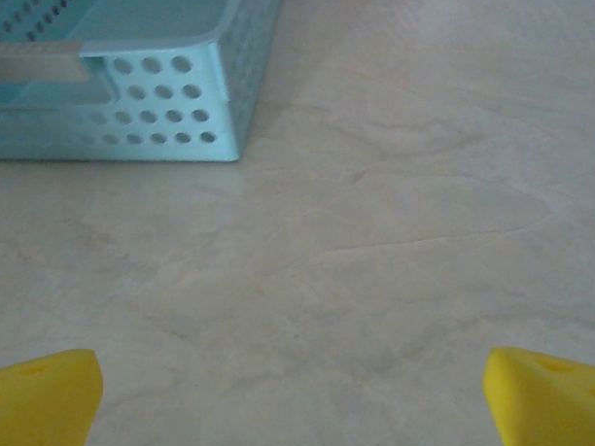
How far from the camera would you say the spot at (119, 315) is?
17.9 cm.
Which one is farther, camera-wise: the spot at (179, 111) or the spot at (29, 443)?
The spot at (179, 111).
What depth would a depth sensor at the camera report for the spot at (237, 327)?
17.2 cm.
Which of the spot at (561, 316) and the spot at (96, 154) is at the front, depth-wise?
The spot at (561, 316).
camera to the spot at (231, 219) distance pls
20.9 cm.
